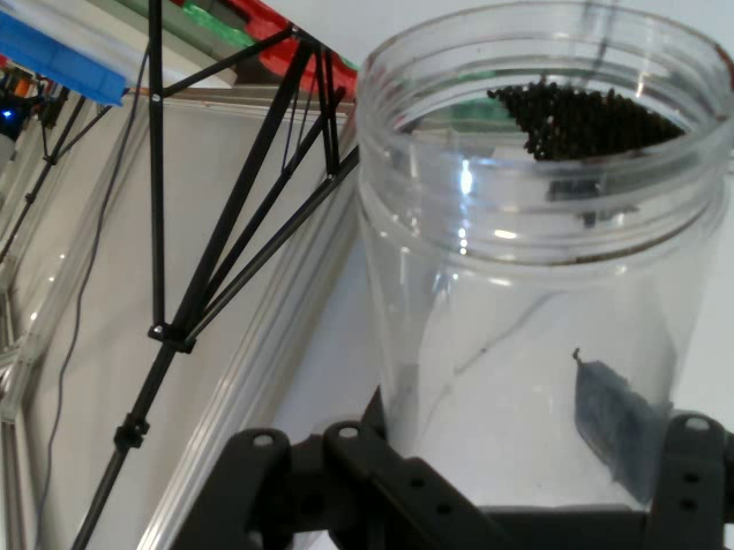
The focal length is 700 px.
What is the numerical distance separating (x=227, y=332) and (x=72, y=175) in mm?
2235

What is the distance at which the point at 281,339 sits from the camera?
1.162 meters

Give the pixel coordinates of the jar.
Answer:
(516, 298)

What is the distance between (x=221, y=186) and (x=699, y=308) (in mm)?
1299

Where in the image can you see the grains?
(579,119)

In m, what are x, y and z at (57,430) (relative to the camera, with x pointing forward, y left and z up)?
(2.444, 1.075, -0.542)

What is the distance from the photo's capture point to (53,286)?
2920mm

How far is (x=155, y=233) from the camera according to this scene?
2.940 ft

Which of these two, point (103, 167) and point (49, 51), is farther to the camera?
point (103, 167)

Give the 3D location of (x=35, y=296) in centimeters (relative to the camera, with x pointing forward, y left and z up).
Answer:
(323.2, 152.2, -10.1)

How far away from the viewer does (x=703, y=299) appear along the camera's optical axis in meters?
0.636

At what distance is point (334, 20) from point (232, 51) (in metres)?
0.624

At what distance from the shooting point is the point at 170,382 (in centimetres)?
158.7

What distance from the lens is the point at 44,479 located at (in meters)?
2.405

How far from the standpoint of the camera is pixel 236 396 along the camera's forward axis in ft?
3.839

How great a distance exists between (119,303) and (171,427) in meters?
0.865

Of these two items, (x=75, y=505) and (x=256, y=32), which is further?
(x=75, y=505)

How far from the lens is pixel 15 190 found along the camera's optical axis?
3810 mm

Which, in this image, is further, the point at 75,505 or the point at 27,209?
the point at 27,209
